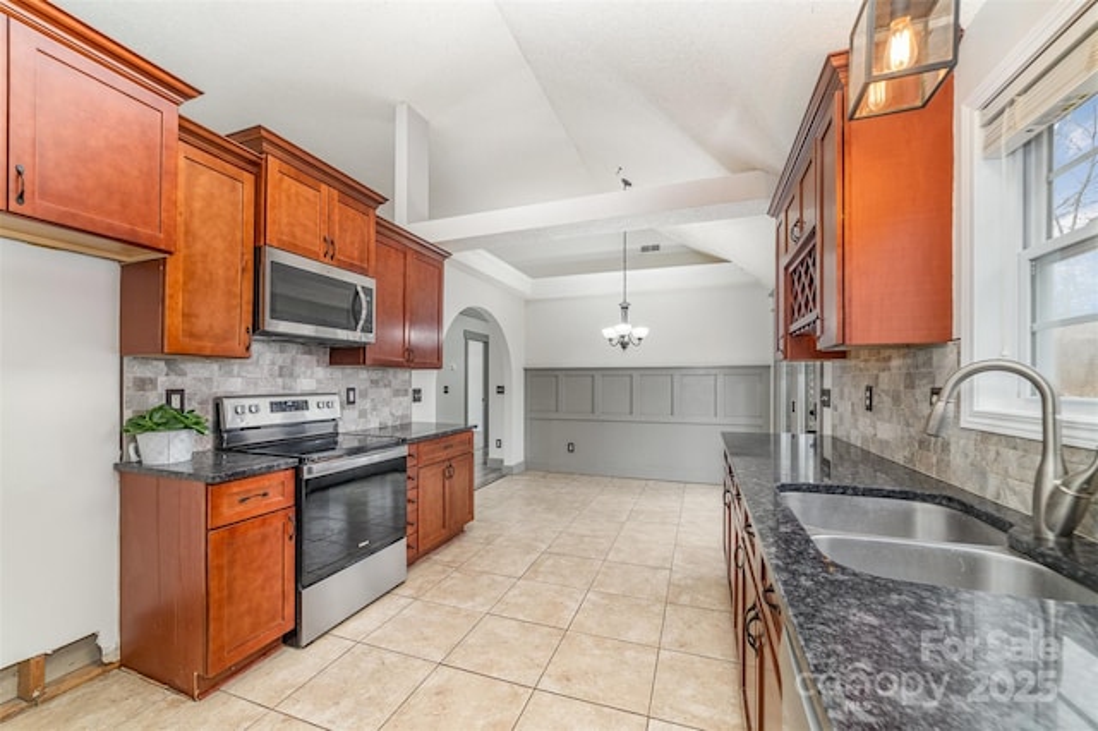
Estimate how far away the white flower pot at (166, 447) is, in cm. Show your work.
Opposite edges: (136, 450), (195, 445)
True span ≈ 26.3 cm
Apparent span = √((195 − 136)² + (450 − 445)²) = 59 px
Focal length ≈ 460 px
Distance = focal length × true span ÷ apparent span = 460 × 26.3 ÷ 59 = 205.1 cm
